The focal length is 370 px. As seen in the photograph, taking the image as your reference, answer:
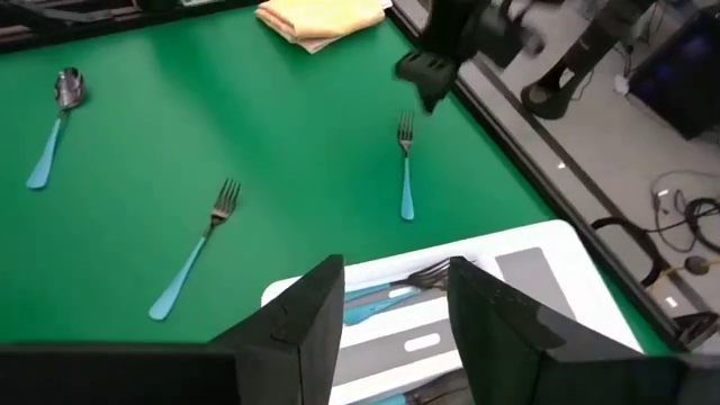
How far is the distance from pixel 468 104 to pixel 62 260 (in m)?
0.574

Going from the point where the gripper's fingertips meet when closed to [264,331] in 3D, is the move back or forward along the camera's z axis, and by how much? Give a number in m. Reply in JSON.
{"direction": "back", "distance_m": 0.048}

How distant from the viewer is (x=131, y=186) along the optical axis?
16.96 inches

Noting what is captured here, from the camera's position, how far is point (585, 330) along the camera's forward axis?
64 millimetres

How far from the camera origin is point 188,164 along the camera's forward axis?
1.499 feet

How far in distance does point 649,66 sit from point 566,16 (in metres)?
0.632

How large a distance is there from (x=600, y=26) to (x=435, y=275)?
5.240ft

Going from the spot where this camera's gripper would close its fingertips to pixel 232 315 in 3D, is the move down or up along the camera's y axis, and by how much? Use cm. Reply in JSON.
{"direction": "down", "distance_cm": 9.9}

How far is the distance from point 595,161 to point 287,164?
1787mm

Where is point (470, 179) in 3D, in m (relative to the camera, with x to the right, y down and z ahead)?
(0.159, -0.037, 0.527)

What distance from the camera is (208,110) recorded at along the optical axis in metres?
0.501

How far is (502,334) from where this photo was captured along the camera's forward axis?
7.2 cm

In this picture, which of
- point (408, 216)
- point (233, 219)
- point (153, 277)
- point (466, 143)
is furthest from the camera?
point (466, 143)

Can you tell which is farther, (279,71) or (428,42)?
(279,71)

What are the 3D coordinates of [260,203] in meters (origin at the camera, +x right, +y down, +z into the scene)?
(-0.124, -0.002, 0.451)

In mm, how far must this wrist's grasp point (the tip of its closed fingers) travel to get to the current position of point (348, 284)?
315

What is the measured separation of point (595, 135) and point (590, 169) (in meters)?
0.240

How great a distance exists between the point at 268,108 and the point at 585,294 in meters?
0.483

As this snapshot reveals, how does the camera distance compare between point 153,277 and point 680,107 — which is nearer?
point 153,277

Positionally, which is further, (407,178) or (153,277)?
(407,178)

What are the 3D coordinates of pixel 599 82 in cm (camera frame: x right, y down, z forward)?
(136.2, -69.8, 206.3)

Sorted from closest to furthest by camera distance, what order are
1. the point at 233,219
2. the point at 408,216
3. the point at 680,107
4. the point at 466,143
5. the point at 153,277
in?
the point at 153,277
the point at 233,219
the point at 408,216
the point at 466,143
the point at 680,107

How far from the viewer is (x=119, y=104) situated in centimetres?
48.1

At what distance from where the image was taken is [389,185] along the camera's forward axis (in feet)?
1.631

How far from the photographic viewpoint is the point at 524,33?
38.8cm

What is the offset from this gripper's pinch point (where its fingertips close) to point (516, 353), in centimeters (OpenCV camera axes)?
(1.8, 0.9, -4.3)

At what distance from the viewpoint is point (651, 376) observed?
0.040 meters
